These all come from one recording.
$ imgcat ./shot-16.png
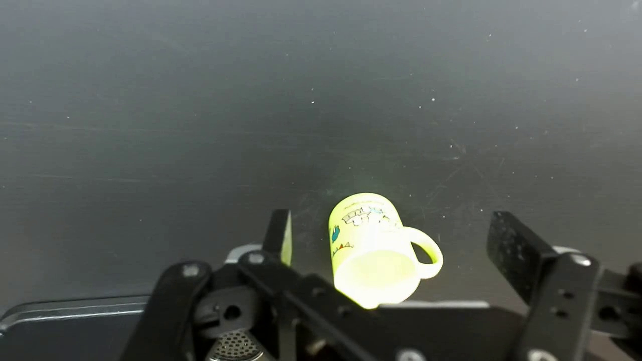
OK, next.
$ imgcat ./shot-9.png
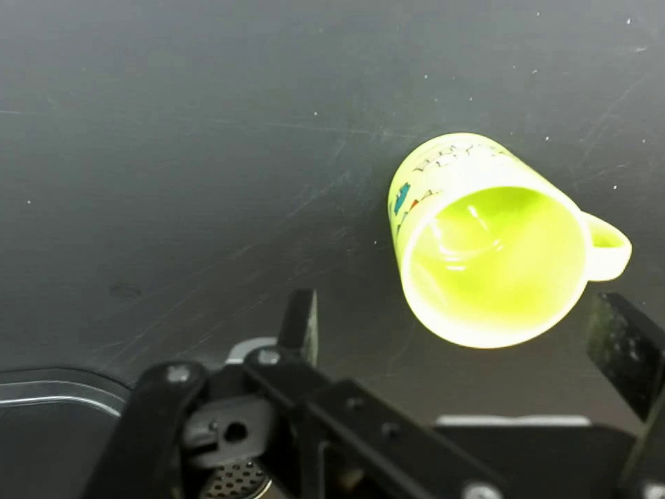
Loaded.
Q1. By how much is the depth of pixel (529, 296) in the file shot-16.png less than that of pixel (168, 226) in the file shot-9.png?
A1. 18.9 centimeters

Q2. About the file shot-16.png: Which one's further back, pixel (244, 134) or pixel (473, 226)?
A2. pixel (473, 226)

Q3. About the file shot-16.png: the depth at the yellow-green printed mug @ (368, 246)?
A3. 34.1 centimeters

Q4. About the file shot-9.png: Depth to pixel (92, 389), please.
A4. 36.1 centimeters

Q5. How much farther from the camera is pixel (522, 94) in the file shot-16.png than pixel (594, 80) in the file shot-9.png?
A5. 9.5 centimeters

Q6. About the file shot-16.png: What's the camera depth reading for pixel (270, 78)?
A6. 34.8 centimeters

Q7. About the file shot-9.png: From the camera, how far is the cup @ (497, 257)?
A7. 29.4 centimeters

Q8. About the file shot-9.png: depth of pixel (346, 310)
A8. 34.4 centimeters

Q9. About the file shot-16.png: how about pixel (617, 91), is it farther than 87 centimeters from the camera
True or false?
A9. false

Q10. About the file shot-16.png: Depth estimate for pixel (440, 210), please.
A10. 44.3 centimeters

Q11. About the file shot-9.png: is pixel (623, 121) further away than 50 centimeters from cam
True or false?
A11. false

